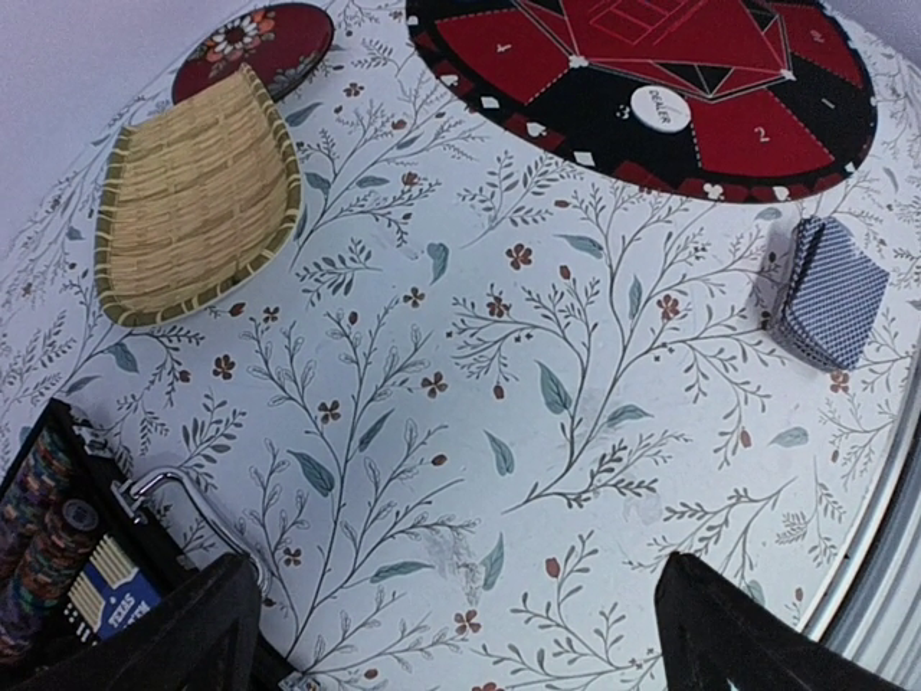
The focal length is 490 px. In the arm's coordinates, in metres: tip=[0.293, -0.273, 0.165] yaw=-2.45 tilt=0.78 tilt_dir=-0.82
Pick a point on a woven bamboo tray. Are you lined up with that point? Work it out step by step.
Woven bamboo tray: pixel (199, 208)
Going straight down, the gripper lands at: (478, 536)
Offset right in the image ≈ -0.198 m
Offset up in the image ≈ 0.215 m
Image right, in the arm's axes = (cos(yaw), sin(yaw)) = (cos(-2.45), sin(-2.45)) = (-0.770, -0.638)
Image up, in the arm's axes = (-sin(yaw), cos(yaw)) = (0.638, -0.770)
Move = offset right × image right + offset up × image up = -0.198 × (-0.770, -0.638) + 0.215 × (0.638, -0.770) = (0.290, -0.039) m
Goal = tip + move = (0.293, -0.273) + (0.290, -0.039) = (0.583, -0.312) m
Distance to move = √(0.290² + (-0.039)²) = 0.293 m
Lined up (within 0.02 m)? 0.293 ≥ 0.02, so no
